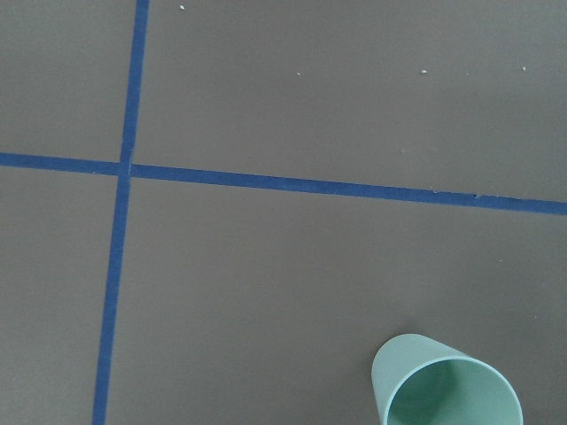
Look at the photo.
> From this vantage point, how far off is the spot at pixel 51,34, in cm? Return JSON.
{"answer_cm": 31.5}
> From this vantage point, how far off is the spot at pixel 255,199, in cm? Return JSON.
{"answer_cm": 31.2}
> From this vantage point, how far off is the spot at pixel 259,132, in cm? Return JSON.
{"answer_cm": 31.3}
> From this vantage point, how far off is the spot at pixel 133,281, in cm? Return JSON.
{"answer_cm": 31.2}
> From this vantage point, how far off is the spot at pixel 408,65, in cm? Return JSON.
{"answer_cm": 31.3}
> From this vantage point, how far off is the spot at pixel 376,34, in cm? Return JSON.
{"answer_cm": 31.3}
